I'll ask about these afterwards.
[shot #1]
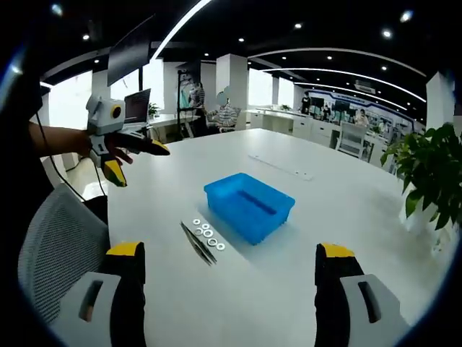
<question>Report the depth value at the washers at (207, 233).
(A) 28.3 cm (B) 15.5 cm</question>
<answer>A</answer>
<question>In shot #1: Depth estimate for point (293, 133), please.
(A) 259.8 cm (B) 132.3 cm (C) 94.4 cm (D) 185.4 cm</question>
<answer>A</answer>
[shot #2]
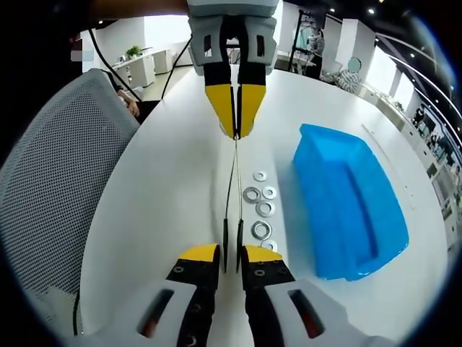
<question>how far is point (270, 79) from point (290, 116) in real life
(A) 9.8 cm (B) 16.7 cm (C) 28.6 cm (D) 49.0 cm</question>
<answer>C</answer>
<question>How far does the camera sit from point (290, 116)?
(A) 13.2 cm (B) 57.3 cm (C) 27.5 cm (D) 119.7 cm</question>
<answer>C</answer>
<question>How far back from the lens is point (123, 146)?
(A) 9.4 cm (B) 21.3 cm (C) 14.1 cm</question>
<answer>B</answer>
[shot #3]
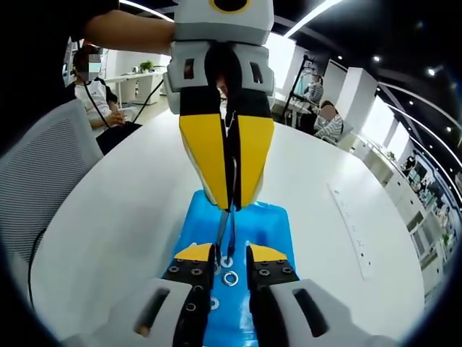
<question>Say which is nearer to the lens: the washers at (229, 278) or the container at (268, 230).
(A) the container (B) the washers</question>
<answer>B</answer>
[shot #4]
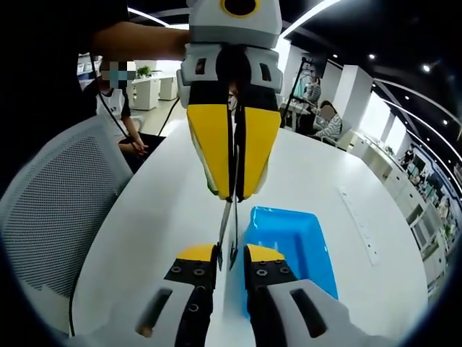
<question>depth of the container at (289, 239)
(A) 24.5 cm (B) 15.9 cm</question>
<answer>A</answer>
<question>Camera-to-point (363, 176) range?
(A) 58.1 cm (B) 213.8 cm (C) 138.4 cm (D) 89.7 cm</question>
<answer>A</answer>
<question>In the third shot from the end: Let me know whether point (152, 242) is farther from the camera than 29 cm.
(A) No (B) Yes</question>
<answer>A</answer>
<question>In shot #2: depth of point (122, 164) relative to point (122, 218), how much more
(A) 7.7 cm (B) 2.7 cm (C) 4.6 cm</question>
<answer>C</answer>
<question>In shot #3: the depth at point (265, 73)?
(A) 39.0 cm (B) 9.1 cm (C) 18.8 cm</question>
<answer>B</answer>
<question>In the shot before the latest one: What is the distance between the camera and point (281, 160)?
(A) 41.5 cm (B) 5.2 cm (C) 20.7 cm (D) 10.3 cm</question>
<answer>A</answer>
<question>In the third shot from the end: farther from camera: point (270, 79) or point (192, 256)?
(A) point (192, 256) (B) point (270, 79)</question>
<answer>B</answer>
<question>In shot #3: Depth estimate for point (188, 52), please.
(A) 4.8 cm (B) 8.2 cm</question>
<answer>B</answer>
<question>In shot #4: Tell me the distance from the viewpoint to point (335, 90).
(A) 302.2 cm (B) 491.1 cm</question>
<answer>A</answer>
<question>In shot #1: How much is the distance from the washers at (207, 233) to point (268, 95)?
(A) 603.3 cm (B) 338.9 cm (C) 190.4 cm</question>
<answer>A</answer>
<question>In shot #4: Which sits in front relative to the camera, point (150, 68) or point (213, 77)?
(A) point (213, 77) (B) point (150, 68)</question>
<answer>A</answer>
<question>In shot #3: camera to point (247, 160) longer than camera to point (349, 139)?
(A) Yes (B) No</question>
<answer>B</answer>
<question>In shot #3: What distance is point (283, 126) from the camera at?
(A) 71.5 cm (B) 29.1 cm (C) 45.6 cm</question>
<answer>A</answer>
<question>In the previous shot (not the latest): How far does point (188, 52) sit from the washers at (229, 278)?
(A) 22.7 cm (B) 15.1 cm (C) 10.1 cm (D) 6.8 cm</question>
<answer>A</answer>
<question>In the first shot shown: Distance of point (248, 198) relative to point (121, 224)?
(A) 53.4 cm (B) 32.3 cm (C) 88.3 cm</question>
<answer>B</answer>
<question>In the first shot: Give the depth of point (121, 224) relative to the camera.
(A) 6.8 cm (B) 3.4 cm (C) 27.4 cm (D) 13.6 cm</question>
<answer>C</answer>
